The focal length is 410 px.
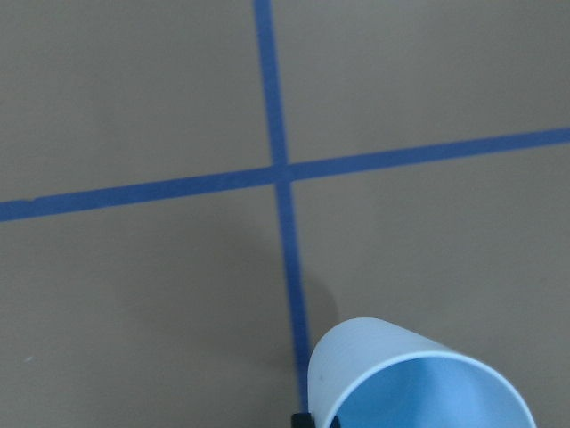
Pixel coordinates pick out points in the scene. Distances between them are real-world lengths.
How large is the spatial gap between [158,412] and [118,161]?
143mm

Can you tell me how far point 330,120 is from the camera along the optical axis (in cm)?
24.4

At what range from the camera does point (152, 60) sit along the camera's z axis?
0.225m

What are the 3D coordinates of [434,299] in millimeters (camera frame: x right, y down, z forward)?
(94, 53, 261)

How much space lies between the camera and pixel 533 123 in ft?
0.876

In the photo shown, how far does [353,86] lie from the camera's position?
0.245 m

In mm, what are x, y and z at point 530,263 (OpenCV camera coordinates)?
(162, 31, 272)

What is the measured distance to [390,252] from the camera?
25.4 centimetres

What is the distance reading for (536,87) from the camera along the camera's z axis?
10.49 inches

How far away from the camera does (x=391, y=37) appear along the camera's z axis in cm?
24.8

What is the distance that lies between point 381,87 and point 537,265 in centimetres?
15.6

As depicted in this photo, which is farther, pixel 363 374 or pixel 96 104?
pixel 96 104

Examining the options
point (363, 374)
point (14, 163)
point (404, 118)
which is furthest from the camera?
point (404, 118)

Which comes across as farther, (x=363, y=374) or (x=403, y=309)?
(x=403, y=309)

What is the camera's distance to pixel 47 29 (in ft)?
0.707

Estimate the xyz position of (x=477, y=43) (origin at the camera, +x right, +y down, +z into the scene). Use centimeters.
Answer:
(12.0, -10.8, 25.8)

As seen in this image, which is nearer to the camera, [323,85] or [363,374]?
[363,374]

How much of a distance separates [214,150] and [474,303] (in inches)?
7.46

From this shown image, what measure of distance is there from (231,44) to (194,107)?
0.041 metres

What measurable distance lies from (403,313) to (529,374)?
102 mm

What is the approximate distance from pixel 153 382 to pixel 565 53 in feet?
1.079

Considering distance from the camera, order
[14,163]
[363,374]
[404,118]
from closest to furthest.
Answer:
[363,374] → [14,163] → [404,118]

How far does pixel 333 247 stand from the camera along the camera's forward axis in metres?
0.248
